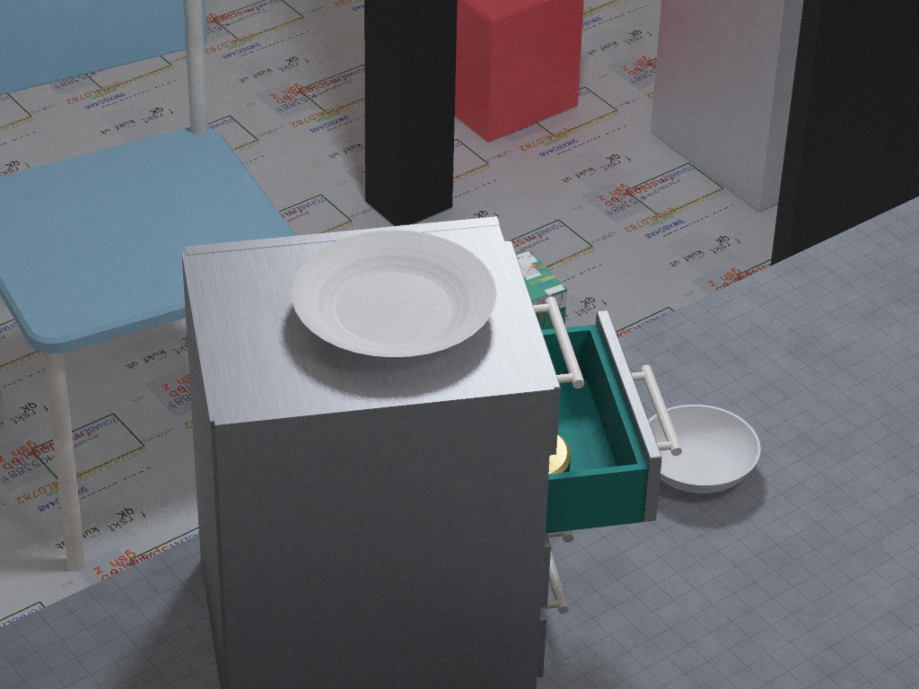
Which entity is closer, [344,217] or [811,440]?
[811,440]

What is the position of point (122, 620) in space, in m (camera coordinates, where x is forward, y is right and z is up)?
(2.620, -0.350, -0.286)

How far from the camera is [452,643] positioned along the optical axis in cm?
246.6

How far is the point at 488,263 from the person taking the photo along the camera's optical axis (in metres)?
2.420

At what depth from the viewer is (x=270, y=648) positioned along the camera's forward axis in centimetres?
242.2

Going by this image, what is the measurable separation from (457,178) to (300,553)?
7.846 ft

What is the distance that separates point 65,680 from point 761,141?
230.0 centimetres

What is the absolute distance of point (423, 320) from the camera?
234.4 centimetres

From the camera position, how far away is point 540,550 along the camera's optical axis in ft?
7.894

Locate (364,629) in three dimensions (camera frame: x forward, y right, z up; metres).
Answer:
(2.430, -0.091, -0.274)

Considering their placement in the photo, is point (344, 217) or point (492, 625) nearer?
point (492, 625)

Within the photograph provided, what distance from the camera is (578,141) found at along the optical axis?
4.783 metres

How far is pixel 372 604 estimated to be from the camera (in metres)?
2.410

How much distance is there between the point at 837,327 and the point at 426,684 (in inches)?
31.33

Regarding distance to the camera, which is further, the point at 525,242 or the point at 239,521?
the point at 525,242

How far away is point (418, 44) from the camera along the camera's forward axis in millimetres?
4326

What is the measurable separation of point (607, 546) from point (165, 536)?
4.471 feet
